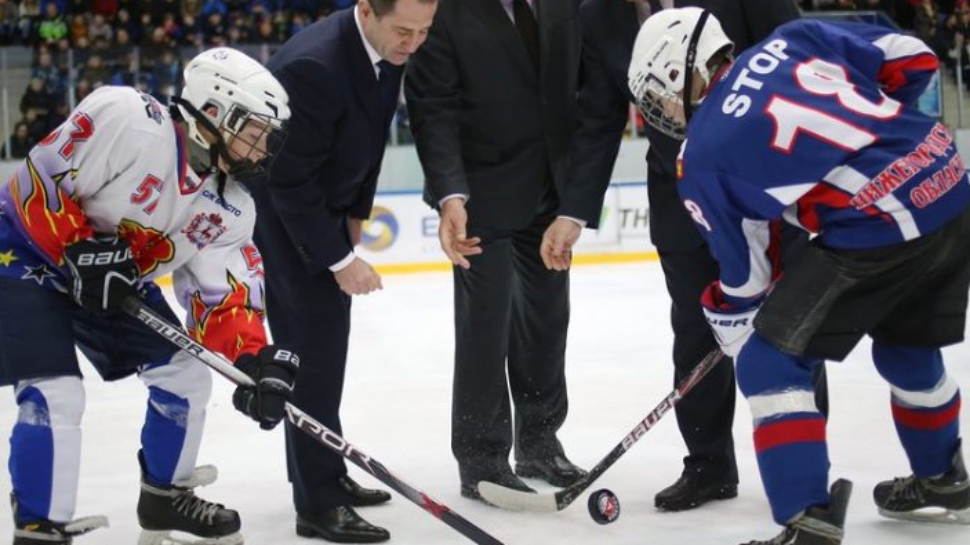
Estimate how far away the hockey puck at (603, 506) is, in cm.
262.1
